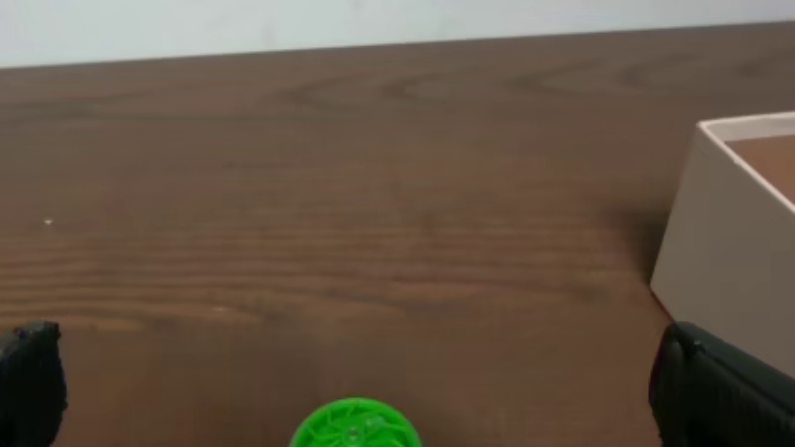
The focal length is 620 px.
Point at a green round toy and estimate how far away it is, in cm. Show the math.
Location: (354, 442)
Opposite edges: (293, 438), (417, 438)
Span in pixels = 417 − 293 = 124 px
True span ≈ 4.7 cm
Distance from the camera = focal length × true span / span in pixels = 620 × 4.7 / 124 = 23.5 cm
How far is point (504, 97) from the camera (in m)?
0.51
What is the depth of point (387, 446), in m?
0.23
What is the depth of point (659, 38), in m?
0.60
